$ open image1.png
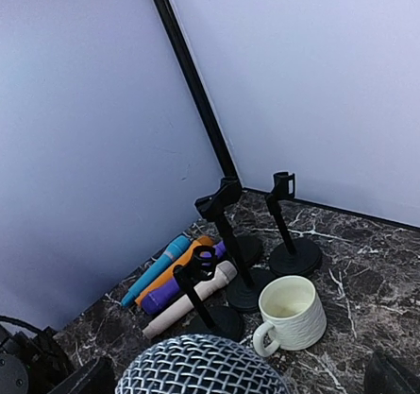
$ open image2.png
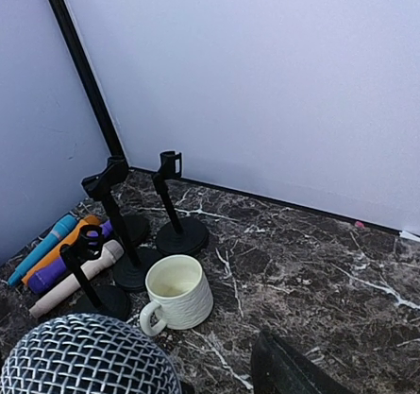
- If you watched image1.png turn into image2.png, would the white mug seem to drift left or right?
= left
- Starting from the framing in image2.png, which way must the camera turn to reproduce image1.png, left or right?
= left
